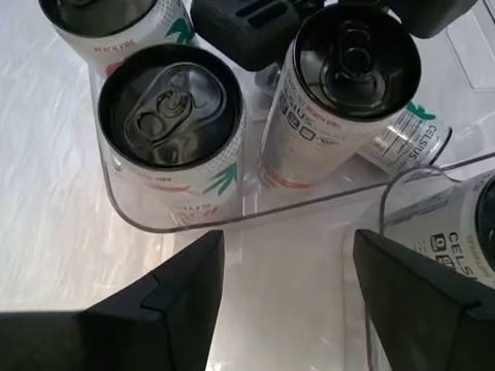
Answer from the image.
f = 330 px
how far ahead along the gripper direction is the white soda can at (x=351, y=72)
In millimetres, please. ~53 mm
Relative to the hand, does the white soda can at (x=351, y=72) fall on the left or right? Right
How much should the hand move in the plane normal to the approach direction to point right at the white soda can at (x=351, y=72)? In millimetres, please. Right: 28 mm, up: 51 mm
